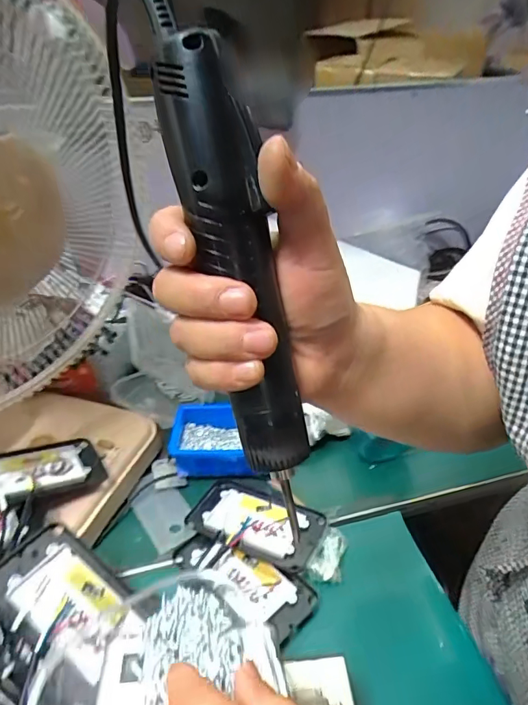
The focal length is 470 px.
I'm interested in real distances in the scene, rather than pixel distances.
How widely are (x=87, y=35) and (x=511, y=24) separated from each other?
7.286ft

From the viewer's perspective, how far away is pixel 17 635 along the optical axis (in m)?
0.39

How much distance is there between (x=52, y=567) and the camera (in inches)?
17.14

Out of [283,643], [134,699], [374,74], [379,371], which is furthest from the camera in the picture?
[374,74]

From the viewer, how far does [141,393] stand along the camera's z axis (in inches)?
29.21

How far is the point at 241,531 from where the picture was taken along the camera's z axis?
0.55m

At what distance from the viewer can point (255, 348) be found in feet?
0.66

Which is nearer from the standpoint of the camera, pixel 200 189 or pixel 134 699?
pixel 200 189

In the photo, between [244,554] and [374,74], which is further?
[374,74]

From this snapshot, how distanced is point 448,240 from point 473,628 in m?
0.82

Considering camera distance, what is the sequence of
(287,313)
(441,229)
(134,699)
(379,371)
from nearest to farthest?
1. (287,313)
2. (379,371)
3. (134,699)
4. (441,229)

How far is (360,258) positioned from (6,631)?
755 mm

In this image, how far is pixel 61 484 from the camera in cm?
53.7

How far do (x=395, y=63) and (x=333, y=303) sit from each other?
140.1 cm

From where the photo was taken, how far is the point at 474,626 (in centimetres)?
51.4

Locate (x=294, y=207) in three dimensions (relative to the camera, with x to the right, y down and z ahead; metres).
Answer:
(0.013, -0.061, 0.196)

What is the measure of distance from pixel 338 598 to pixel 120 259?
62.0cm

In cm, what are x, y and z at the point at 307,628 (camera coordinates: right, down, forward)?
(4.3, 27.8, 47.1)

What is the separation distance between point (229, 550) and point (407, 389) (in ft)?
1.13

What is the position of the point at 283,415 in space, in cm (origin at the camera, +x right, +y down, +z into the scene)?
(0.9, 3.0, 22.0)

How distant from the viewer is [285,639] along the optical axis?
1.509 feet

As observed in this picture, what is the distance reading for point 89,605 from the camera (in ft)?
1.39

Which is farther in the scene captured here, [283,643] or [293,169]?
[283,643]
